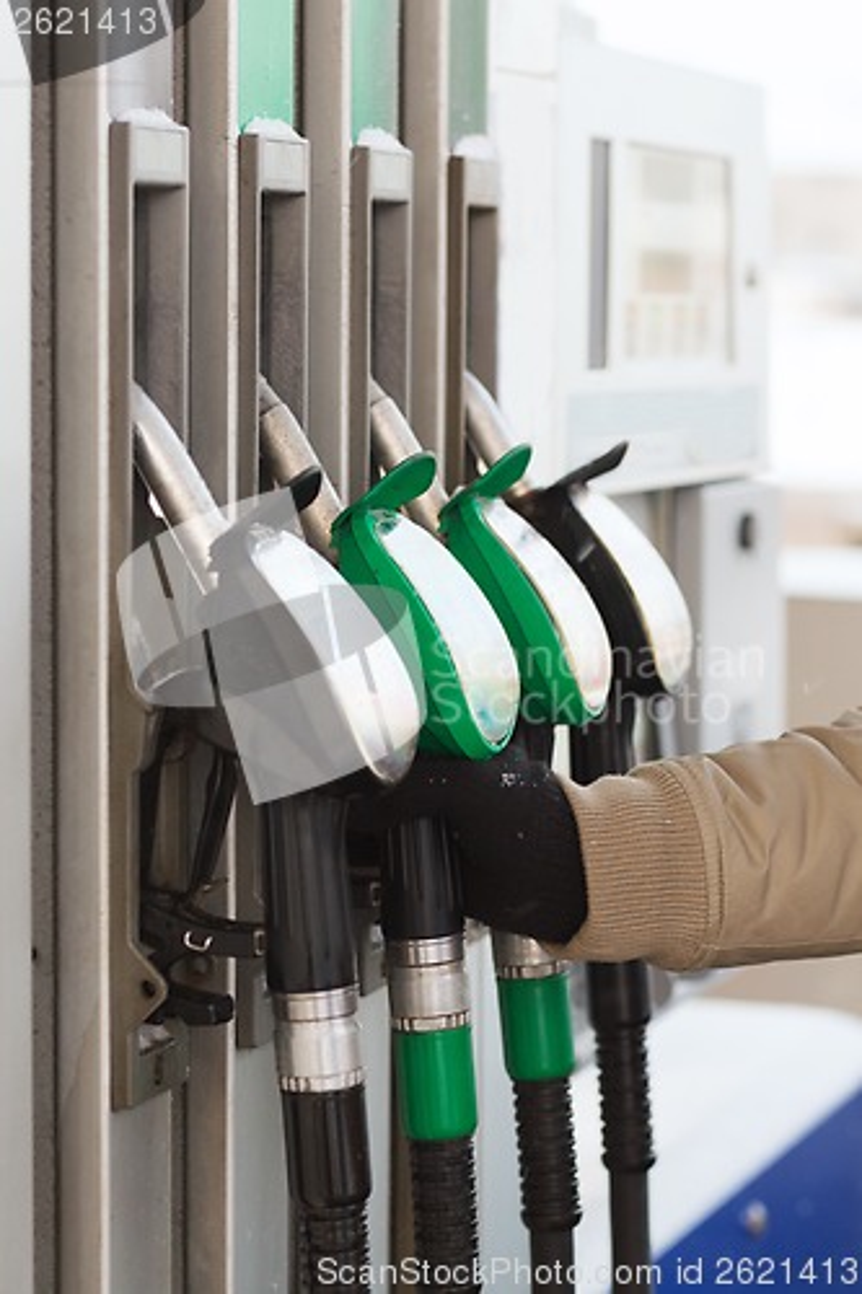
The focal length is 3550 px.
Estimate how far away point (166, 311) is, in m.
1.999
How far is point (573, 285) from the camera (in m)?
2.657
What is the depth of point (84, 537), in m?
1.948
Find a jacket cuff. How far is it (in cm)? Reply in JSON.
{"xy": [645, 870], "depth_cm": 200.6}
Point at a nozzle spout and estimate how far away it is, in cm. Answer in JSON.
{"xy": [293, 461], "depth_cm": 207.2}
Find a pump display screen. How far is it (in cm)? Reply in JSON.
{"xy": [674, 257], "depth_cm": 290.9}
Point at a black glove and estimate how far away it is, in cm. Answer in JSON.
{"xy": [498, 837], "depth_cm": 197.6}
